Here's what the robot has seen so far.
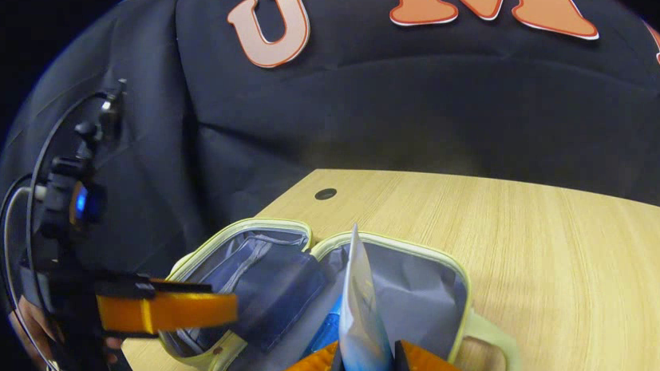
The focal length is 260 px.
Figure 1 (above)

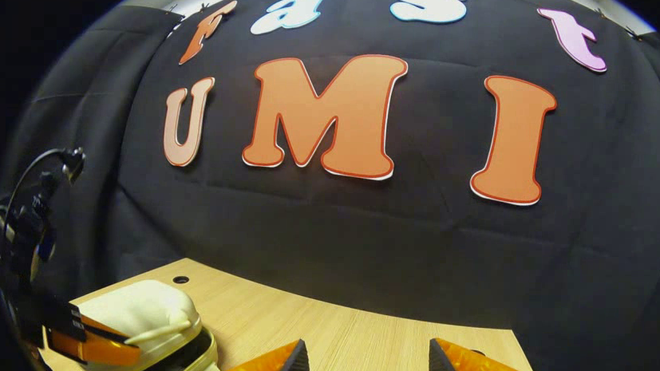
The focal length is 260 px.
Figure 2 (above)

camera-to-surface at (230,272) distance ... 28 inches
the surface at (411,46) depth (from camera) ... 18 inches
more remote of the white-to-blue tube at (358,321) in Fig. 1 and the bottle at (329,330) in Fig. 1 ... the bottle
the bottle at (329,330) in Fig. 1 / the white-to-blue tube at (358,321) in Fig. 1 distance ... 7 inches
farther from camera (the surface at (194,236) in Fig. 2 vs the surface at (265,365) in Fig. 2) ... the surface at (194,236) in Fig. 2
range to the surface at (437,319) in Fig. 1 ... 9 inches
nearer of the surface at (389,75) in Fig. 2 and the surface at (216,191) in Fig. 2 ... the surface at (389,75) in Fig. 2
